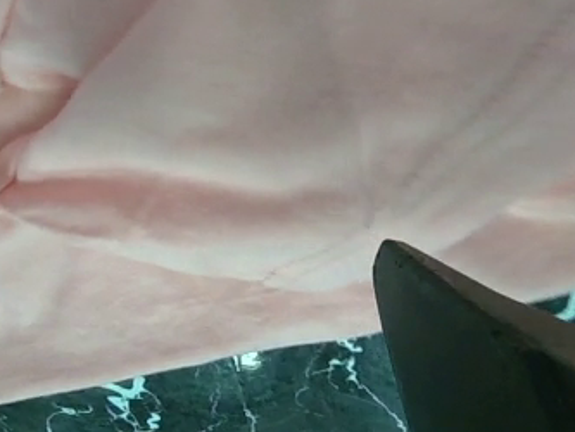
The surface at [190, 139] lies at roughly 18.2 centimeters from the camera.
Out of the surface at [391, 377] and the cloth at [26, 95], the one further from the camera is the surface at [391, 377].
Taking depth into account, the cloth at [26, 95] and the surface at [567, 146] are 14.0 centimeters apart.
